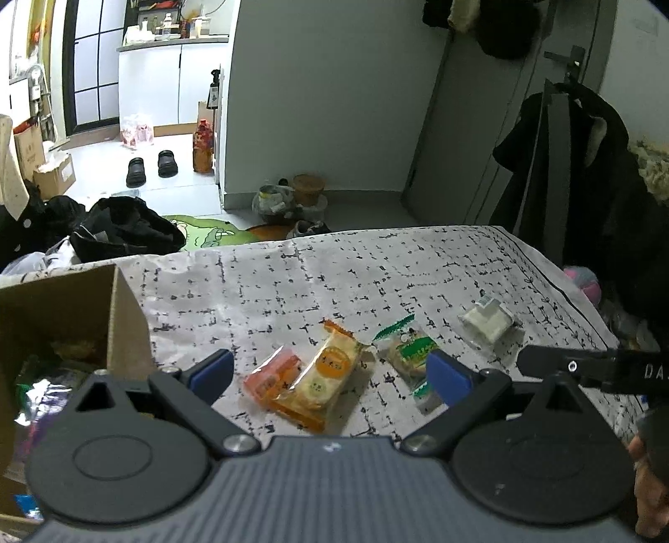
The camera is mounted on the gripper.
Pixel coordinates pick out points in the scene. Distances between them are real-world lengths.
the spot at pixel [460, 512] distance from the spot at pixel [492, 191] = 125 cm.
nearest pick (the spot at pixel [321, 503], the spot at pixel [127, 249]) = The spot at pixel [321, 503].
the spot at pixel [460, 512] observed depth = 4 cm.
greater camera distance (the spot at pixel [258, 338], the spot at pixel [540, 267]) = The spot at pixel [540, 267].
the spot at pixel [190, 319] distance from lens = 31 cm.
distance from camera to the spot at pixel [492, 191] = 106 cm.
the spot at pixel [321, 503] → the spot at pixel [540, 267] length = 58 cm.
